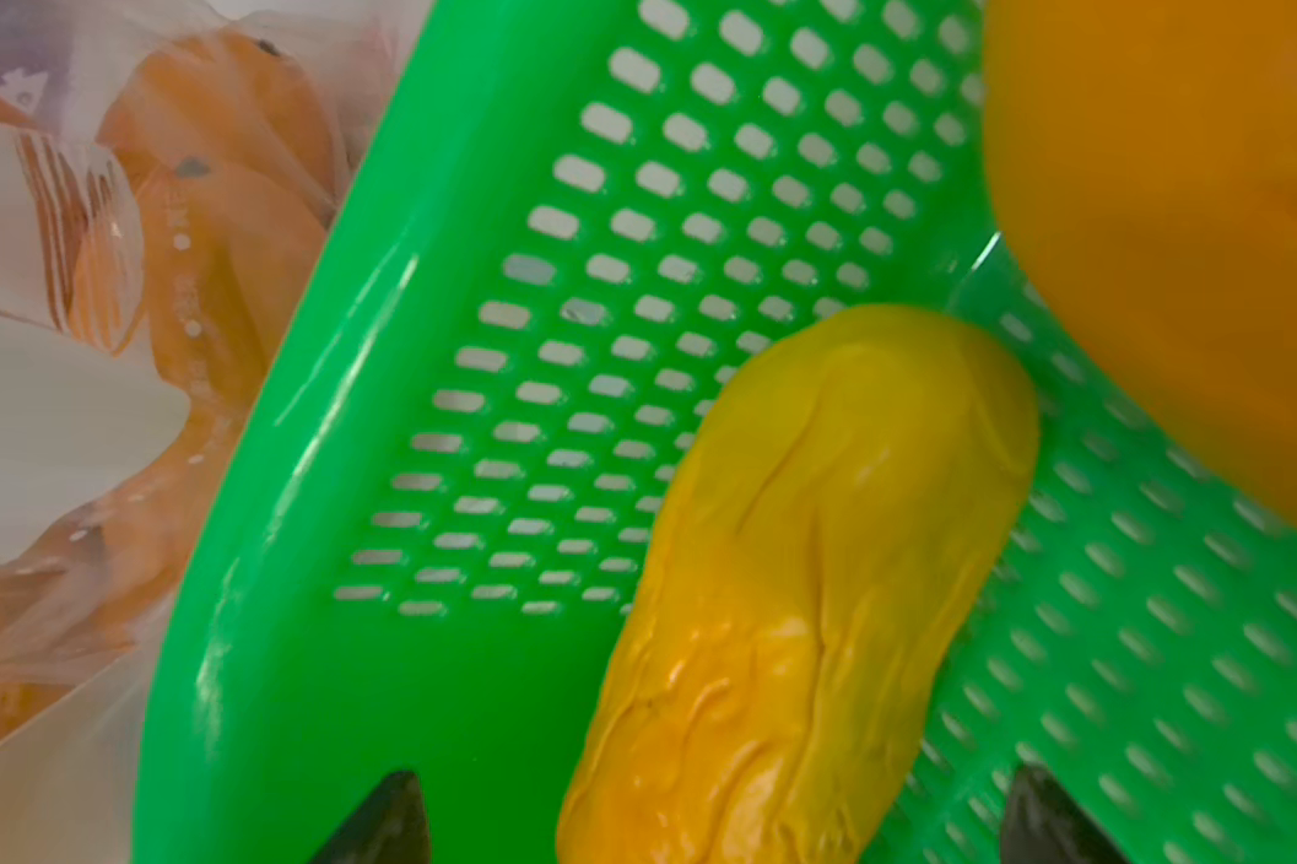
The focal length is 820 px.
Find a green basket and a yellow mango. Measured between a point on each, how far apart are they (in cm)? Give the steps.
Green basket: pixel (680, 142), depth ≈ 11.8 cm
Yellow mango: pixel (852, 480), depth ≈ 12.0 cm
Difference across the image ≈ 5.2 cm
Depth difference = 12.0 - 11.8 = 0.2 cm
Distance = √(difference across the image² + depth difference²) = √(5.2² + 0.2²) = 5.2 cm
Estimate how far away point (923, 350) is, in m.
0.125
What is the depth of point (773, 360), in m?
0.133
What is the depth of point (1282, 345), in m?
0.080
